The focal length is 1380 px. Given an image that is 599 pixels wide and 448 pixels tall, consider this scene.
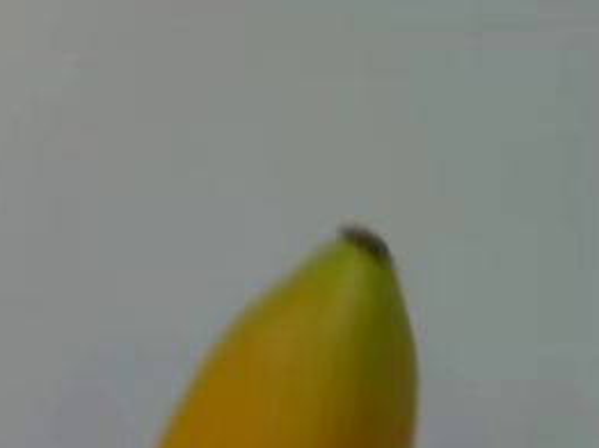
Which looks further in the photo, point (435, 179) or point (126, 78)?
point (126, 78)

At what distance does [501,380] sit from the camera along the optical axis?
1.196ft

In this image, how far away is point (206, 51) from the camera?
0.490m

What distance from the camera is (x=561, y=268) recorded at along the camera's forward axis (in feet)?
1.270

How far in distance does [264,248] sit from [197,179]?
0.135ft

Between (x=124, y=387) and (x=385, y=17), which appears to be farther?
(x=385, y=17)

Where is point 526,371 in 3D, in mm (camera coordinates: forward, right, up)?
(365, 59, -38)

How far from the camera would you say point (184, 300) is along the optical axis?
40.6 cm

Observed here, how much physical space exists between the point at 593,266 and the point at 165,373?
0.122 m

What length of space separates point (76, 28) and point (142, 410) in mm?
189

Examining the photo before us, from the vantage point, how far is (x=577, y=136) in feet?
1.389

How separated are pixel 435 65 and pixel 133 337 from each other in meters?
0.140

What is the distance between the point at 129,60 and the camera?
0.496 m

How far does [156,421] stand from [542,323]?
10.7 centimetres

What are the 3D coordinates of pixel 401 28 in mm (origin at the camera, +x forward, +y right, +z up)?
(478, 35, 68)

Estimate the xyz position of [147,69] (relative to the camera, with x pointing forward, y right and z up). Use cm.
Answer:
(48.9, -5.4, 5.5)

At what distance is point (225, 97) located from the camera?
0.470m

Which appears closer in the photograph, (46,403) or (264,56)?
(46,403)

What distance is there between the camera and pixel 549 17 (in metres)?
0.466

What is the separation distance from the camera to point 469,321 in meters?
0.380

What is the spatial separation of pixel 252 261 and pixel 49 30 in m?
0.158
